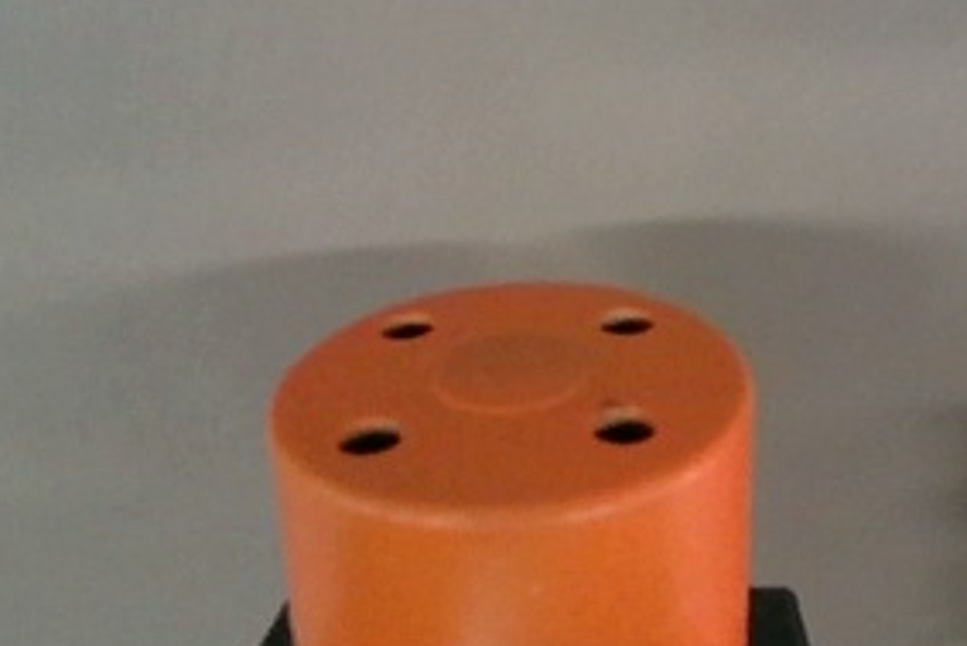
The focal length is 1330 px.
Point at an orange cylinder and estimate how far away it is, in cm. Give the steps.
Pixel: (514, 463)
Edge pixels: (295, 625), (743, 625)
Size in the image = 743 - 295 = 448 px
Real size ≈ 4.1 cm
Depth = focal length * real size / size in the image = 1330 * 4.1 / 448 = 12.2 cm
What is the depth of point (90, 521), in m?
0.184
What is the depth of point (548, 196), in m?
0.176
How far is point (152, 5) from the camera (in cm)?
16.5
